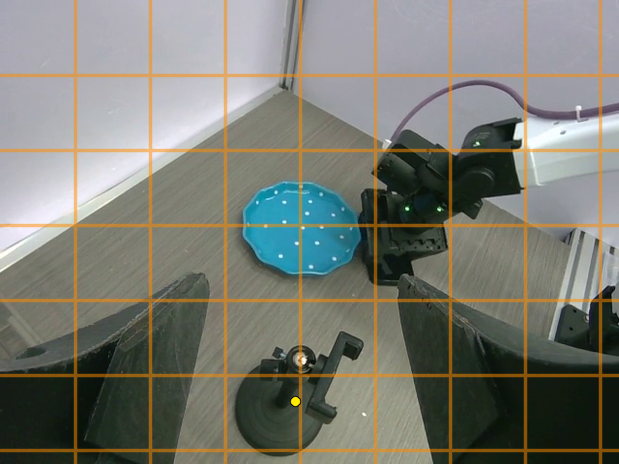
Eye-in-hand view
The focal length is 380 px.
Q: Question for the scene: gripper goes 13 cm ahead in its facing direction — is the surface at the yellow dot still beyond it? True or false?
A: False.
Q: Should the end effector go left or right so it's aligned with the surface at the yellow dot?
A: Left.
